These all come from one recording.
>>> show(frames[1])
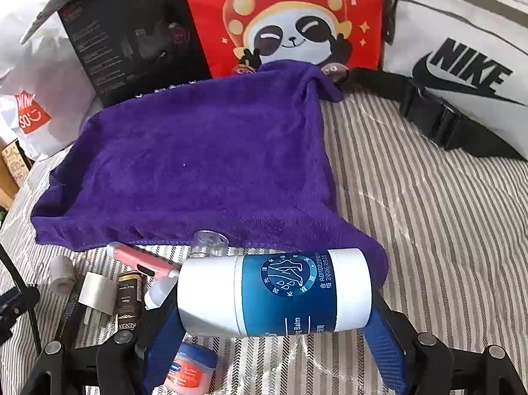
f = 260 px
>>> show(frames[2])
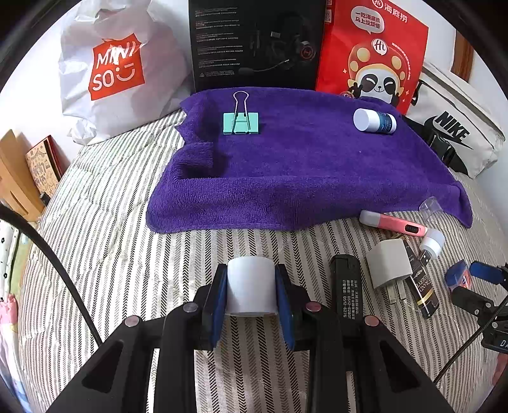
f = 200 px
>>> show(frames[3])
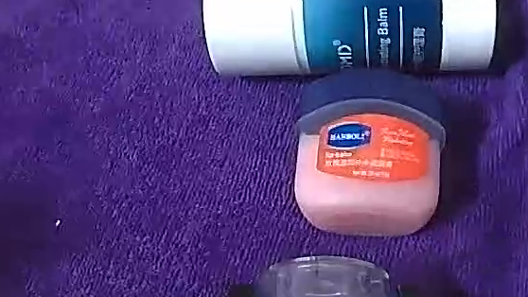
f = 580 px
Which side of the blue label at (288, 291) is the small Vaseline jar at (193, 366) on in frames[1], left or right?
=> left
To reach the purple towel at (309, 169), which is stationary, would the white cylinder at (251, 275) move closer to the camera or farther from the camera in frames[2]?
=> farther
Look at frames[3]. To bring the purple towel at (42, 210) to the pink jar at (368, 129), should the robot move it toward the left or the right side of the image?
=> right
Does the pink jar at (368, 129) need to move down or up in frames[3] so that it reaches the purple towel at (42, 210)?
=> down
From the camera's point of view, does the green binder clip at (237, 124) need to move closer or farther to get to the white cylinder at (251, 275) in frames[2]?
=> closer
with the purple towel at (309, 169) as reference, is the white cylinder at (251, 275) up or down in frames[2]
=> down
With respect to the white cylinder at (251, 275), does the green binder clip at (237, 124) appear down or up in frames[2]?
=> up
